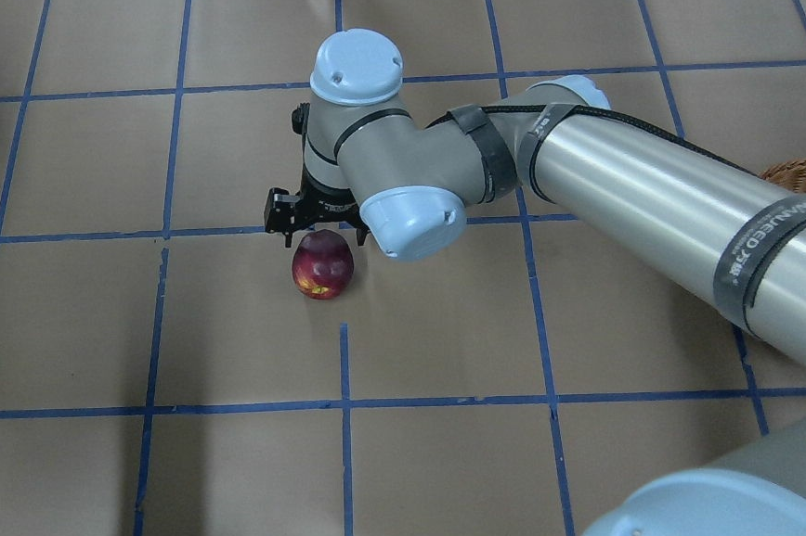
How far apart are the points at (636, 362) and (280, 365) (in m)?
0.435
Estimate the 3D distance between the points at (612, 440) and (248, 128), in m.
0.630
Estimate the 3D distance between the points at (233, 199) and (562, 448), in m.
0.525
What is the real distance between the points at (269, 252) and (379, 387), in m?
0.229
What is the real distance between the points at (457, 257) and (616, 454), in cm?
29.7
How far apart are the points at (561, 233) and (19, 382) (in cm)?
72.6
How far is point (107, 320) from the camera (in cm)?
84.5
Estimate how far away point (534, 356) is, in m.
0.799
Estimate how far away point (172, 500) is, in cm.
74.9
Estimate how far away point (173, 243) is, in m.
0.886
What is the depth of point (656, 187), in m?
0.396
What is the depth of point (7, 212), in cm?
92.0
